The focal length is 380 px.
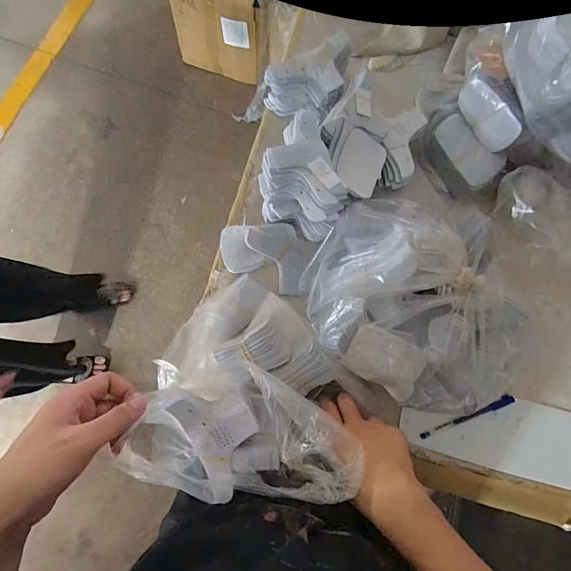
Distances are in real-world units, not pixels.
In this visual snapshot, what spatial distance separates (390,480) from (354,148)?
1.381 ft

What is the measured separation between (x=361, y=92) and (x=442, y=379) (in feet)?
1.36

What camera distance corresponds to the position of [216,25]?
1.46 meters

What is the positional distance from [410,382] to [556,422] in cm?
23.9

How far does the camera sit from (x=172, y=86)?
1.62 meters

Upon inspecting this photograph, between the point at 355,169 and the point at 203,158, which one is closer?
the point at 355,169

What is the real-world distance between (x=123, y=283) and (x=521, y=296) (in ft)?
4.29

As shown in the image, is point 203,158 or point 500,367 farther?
point 203,158

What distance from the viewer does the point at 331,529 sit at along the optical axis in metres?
0.34

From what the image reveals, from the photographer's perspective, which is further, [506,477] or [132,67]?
[132,67]

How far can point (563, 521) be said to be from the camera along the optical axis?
49.6 cm

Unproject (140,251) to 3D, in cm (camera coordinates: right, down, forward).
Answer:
(-57.1, -13.2, 147.5)

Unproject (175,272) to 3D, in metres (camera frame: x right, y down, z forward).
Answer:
(-0.431, -0.051, 1.476)

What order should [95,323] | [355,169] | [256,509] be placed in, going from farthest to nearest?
[95,323]
[355,169]
[256,509]

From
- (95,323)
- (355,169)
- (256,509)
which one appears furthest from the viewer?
(95,323)

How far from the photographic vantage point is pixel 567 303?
0.53 metres

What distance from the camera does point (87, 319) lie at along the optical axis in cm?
138.5

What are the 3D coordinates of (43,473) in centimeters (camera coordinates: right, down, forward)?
(-17.3, 13.4, 26.8)

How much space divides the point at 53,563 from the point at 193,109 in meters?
1.75

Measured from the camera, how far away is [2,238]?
4.859ft

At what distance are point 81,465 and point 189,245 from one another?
1.26 meters

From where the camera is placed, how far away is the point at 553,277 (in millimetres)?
514

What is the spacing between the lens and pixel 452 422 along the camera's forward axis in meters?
0.52
